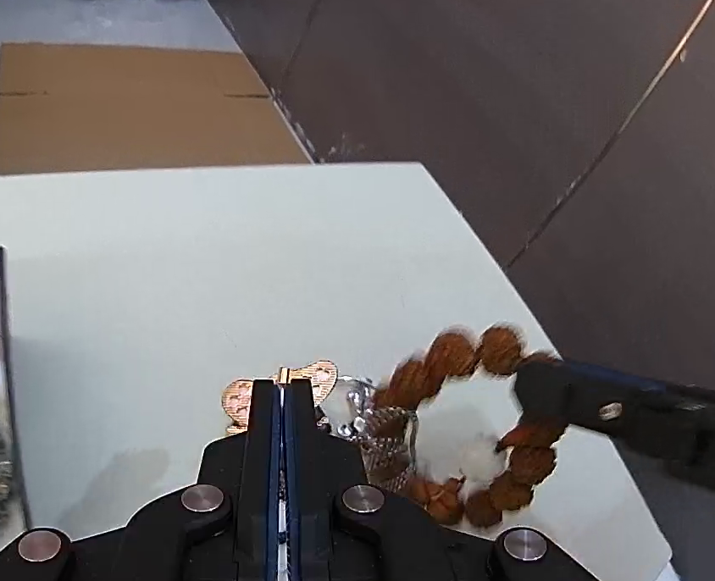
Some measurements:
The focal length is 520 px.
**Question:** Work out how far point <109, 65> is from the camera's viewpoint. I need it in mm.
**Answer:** About 1058 mm from the camera.

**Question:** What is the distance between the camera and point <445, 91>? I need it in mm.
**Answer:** Around 826 mm.

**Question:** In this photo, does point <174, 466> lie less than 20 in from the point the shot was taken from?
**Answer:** yes

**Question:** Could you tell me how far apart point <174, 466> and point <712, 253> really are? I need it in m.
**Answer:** That's roughly 0.619 m.

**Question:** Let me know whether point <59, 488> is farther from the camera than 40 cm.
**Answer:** no

